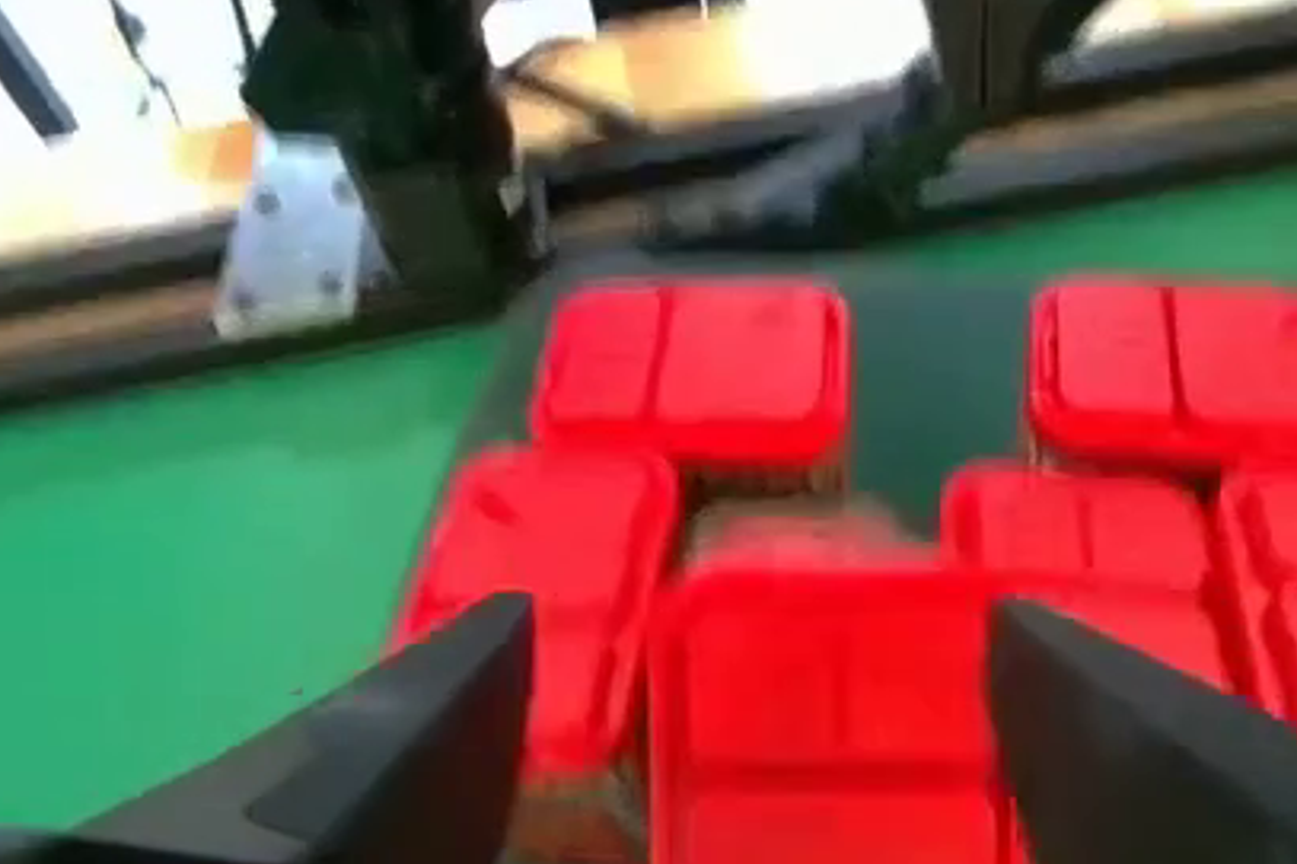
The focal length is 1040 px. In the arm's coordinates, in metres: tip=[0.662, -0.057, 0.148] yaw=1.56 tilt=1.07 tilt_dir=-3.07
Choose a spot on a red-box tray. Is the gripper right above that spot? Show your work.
Red-box tray: pixel (693, 368)
Where the gripper would land: (789, 793)
Error right in the picture ≈ -0.013 m
Error up in the picture ≈ 0.093 m
Picture right, in the arm's axes = (cos(yaw), sin(yaw)) = (cos(1.56), sin(1.56)) = (0.011, 1.000)
Picture up, in the arm's axes = (-sin(yaw), cos(yaw)) = (-1.000, 0.011)
Move = error right · picture right + error up · picture up = -0.013 · (0.011, 1.000) + 0.093 · (-1.000, 0.011) = (-0.093, -0.012) m
New position = tip + move = (0.662, -0.057) + (-0.093, -0.012) = (0.569, -0.069) m
Length of the move = √((-0.093)² + (-0.012)²) = 0.094 m
Lined up (within 0.02 m)? 0.094 ≥ 0.02, so no
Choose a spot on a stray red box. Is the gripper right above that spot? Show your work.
Stray red box: pixel (1202, 377)
Where the gripper would land: (789, 793)
Error right in the picture ≈ 0.080 m
Error up in the picture ≈ 0.076 m
Picture right, in the arm's axes = (cos(yaw), sin(yaw)) = (cos(1.56), sin(1.56)) = (0.011, 1.000)
Picture up, in the arm's axes = (-sin(yaw), cos(yaw)) = (-1.000, 0.011)
Move = error right · picture right + error up · picture up = 0.080 · (0.011, 1.000) + 0.076 · (-1.000, 0.011) = (-0.075, 0.081) m
New position = tip + move = (0.662, -0.057) + (-0.075, 0.081) = (0.587, 0.024) m
Length of the move = √((-0.075)² + 0.081²) = 0.110 m
Lined up (within 0.02 m)? 0.110 ≥ 0.02, so no
